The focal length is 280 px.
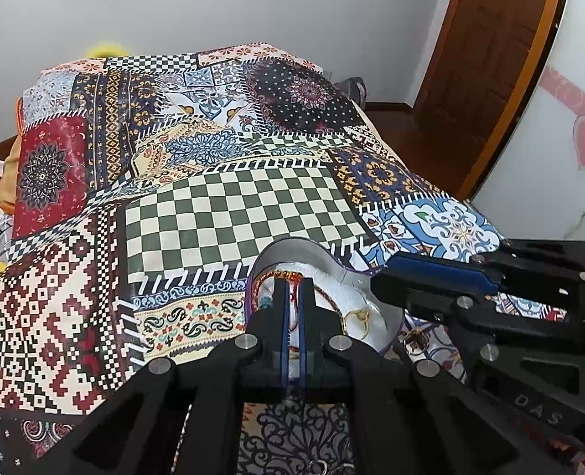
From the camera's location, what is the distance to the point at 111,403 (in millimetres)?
52

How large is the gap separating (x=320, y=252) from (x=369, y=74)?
186.3 centimetres

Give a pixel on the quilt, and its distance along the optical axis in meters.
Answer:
(233, 215), 0.229 meters

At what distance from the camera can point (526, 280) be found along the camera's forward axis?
9.9cm

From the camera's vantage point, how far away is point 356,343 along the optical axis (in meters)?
0.081

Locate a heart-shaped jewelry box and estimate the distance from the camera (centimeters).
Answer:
(333, 274), 19.4 centimeters

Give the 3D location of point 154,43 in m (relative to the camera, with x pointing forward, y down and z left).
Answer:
(0.923, -0.862, 0.635)

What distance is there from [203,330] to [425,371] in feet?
0.442

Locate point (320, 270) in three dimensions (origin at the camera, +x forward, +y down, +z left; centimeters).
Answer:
(19.6, 2.3, -1.9)

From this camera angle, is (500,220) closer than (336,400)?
No

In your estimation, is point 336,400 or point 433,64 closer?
point 336,400

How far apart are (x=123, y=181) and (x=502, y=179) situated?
1311 millimetres

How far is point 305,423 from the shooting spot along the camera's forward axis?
0.135m

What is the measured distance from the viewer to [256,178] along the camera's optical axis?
0.257 m

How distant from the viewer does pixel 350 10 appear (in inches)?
46.24

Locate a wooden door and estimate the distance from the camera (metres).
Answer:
(493, 37), 1.067 metres

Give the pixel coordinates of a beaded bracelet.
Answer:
(281, 275)

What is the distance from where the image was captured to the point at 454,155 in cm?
168.1

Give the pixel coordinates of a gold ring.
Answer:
(354, 319)

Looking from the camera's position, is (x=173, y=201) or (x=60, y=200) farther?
(x=60, y=200)

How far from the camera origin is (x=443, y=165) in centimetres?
163.2

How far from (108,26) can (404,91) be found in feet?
6.720
